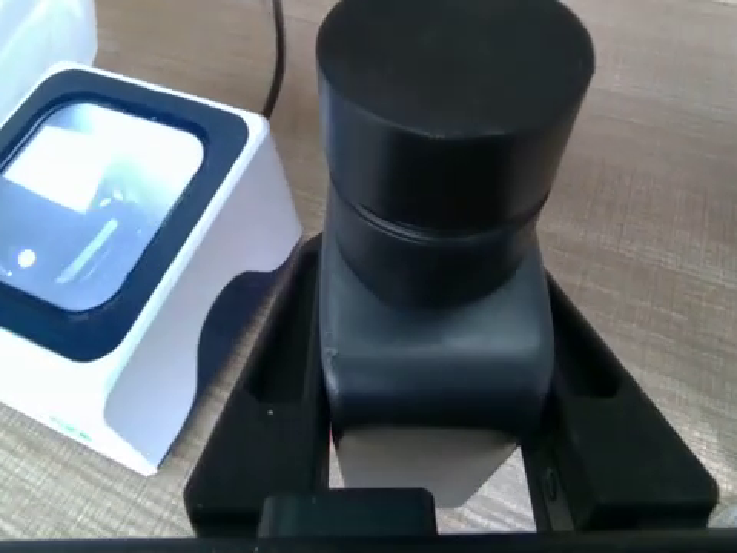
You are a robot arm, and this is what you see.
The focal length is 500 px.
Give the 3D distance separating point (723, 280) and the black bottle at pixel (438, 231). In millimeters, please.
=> 199
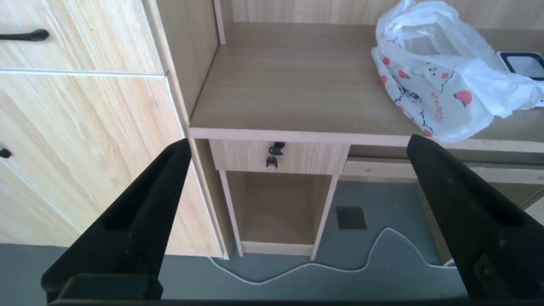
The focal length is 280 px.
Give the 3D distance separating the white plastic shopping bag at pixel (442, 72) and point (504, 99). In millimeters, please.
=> 100
